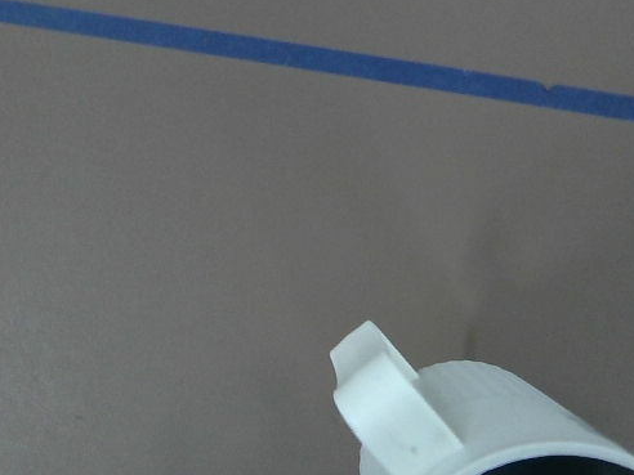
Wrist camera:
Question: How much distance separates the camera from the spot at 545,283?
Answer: 254 millimetres.

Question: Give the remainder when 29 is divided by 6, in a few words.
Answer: Five

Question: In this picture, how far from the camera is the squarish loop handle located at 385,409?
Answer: 157 millimetres.

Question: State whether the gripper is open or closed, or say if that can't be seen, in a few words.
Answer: Can't tell, no fingers clearly visible

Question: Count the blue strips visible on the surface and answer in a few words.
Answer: One

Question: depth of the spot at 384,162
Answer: 253 millimetres.

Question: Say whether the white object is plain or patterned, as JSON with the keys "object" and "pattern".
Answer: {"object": "white object", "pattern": "plain"}

